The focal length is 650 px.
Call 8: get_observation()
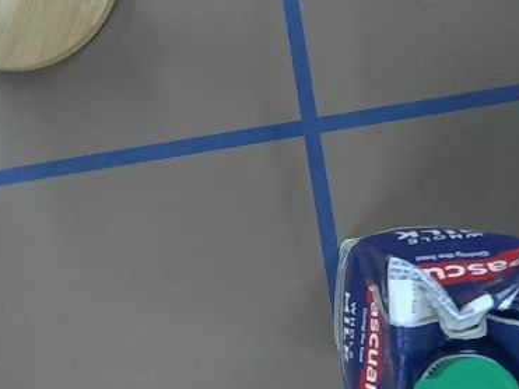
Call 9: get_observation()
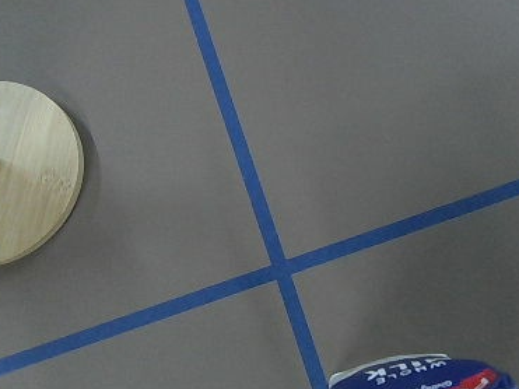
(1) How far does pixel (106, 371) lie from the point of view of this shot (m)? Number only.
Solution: 0.412
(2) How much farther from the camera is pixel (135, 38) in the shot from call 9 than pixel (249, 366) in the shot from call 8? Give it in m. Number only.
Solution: 0.075
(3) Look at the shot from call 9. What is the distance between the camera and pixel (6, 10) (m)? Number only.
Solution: 0.483
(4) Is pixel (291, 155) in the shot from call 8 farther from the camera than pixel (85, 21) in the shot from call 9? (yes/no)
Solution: No.
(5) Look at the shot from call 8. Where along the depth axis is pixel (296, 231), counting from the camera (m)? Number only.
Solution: 0.392
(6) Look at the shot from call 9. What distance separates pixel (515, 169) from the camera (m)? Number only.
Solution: 0.409
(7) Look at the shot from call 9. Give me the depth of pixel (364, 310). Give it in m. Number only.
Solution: 0.401
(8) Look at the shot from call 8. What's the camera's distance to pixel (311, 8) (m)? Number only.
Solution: 0.401
